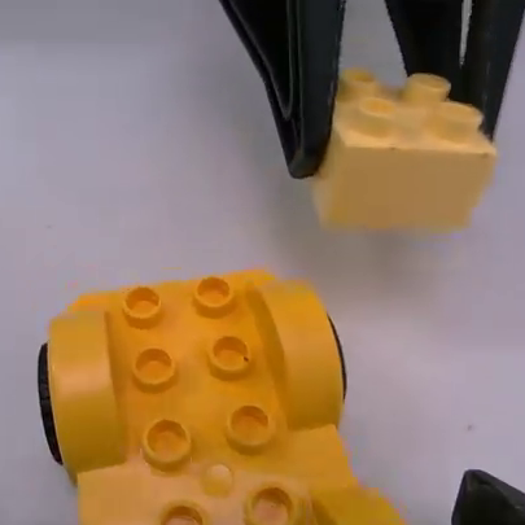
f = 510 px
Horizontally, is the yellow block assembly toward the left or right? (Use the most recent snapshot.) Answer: right
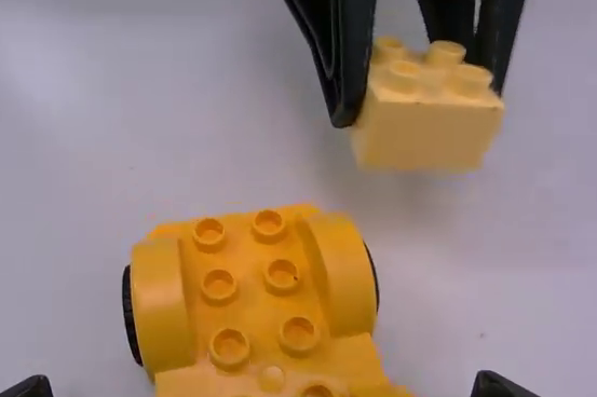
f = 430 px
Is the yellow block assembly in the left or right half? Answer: right
